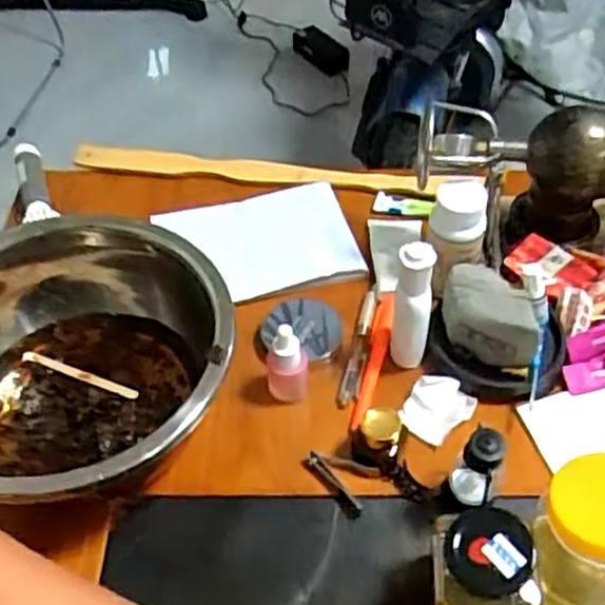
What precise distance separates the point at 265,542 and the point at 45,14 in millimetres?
2071

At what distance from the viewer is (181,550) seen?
1.858 feet

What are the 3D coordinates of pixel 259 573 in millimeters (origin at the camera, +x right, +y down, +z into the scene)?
(-31, 200, 555)

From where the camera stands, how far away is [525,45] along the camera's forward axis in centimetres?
177.5

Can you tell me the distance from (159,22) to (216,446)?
2.08 m

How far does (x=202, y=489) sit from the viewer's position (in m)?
0.59

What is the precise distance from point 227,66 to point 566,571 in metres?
2.11

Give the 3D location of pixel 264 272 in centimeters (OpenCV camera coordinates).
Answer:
(-3.9, -3.1, 78.7)

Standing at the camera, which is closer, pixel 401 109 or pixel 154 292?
pixel 154 292

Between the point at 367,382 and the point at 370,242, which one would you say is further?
the point at 370,242

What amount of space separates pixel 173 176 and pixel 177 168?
11 millimetres

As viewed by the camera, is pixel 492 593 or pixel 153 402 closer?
pixel 492 593

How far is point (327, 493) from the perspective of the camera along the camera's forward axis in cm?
58.7

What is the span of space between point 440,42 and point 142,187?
0.72 m

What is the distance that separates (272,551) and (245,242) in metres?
0.34

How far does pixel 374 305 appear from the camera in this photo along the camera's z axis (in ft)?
2.29

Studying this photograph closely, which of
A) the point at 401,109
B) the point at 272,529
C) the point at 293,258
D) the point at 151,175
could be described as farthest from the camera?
the point at 401,109

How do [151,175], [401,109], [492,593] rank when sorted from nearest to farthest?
[492,593] → [151,175] → [401,109]

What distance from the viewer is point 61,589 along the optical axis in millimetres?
349

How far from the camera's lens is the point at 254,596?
544mm

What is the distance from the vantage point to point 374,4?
1.28 m

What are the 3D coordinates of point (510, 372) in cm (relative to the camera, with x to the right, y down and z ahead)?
(17.5, 5.9, 63.2)

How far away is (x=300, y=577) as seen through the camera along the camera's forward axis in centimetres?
55.2
